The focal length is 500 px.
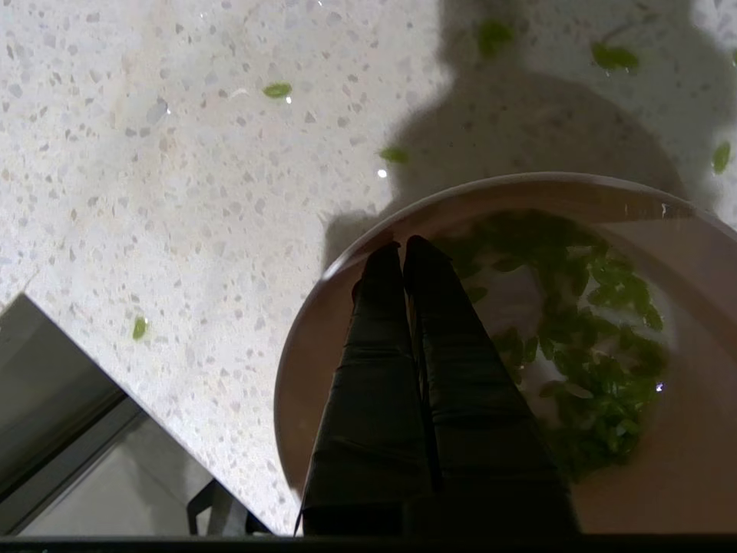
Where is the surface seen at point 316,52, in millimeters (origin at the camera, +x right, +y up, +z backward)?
(-14, 61, -137)

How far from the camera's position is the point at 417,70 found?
0.134 meters

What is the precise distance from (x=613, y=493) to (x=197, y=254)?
0.479 ft

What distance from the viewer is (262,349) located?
0.537 ft

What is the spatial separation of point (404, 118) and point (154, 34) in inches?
2.95

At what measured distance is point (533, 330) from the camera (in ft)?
0.486

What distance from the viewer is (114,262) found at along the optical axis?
16.3cm

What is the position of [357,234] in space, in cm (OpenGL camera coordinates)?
(-0.3, 1.2, -14.9)

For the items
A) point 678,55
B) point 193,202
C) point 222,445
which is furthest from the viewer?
point 222,445

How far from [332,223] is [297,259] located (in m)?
0.016

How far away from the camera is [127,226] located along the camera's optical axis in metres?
0.159

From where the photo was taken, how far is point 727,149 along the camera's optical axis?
128 millimetres

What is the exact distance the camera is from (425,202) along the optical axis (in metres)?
0.134

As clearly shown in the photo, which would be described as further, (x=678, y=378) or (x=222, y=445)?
(x=222, y=445)

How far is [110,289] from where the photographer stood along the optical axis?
166mm

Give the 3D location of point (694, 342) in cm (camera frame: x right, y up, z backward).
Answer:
(9.1, -1.9, -13.9)

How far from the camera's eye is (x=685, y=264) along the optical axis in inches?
5.23

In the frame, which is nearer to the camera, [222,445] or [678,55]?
[678,55]

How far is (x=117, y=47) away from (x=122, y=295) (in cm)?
7.6

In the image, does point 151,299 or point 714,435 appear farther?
point 151,299

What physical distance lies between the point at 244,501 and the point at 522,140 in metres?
0.153

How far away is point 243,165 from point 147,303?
0.190 ft

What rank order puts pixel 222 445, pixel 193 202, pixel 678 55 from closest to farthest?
pixel 678 55 → pixel 193 202 → pixel 222 445
